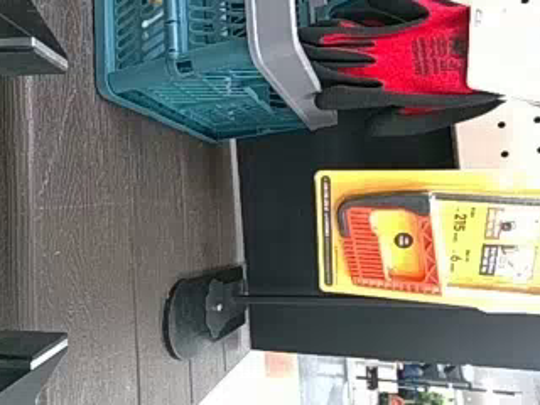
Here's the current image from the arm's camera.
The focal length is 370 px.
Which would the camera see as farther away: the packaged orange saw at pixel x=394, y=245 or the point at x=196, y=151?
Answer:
the point at x=196, y=151
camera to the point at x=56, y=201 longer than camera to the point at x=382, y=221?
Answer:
no
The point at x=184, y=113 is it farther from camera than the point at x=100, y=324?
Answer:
yes
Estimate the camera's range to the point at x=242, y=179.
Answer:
475 mm
